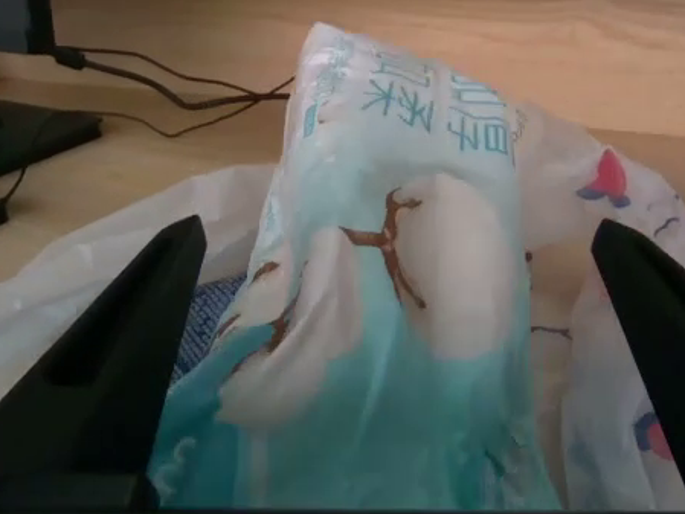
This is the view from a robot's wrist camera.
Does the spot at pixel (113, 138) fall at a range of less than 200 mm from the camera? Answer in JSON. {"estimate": false}
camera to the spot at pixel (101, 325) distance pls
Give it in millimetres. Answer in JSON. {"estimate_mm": 88}
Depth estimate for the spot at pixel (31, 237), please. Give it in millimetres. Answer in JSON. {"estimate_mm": 384}
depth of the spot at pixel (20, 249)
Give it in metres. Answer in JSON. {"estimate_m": 0.369}
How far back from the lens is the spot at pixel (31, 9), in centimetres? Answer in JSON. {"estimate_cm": 31.3}
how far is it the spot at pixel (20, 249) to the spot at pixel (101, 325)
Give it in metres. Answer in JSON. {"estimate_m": 0.340}
